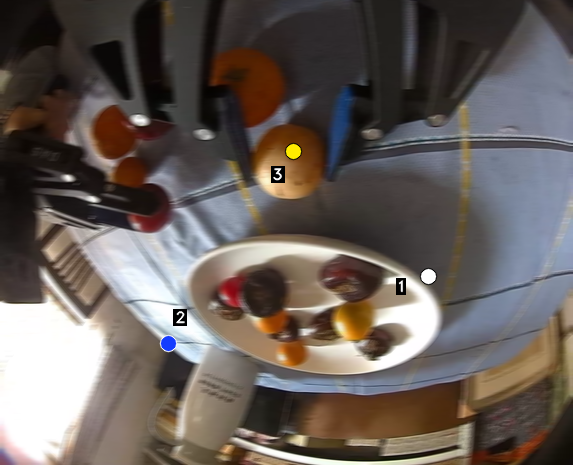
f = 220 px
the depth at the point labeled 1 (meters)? 0.164 meters
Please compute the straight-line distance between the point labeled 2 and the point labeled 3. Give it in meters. 0.608 meters
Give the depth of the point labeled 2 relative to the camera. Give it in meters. 0.474 meters
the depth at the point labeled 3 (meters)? 0.101 meters
